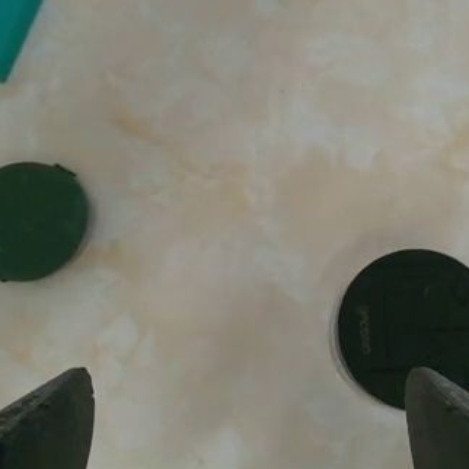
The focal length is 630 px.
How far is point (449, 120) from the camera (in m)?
0.280
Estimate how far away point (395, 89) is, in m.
0.282
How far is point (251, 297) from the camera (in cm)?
26.6
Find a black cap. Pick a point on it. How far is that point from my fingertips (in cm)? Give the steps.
Where the fingertips would meet: at (250, 379), depth ≈ 14.9 cm
Black cap: at (28, 209), depth ≈ 26.2 cm
Forward = object depth - fingertip depth = 26.2 - 14.9 = 11.3 cm
Right of the fingertips ≈ -9.5 cm
Down from the fingertips ≈ -5.5 cm
Distance = √(forward² + right² + down²) = √(11.3² + (-9.5)² + (-5.5)²) = 15.8 cm
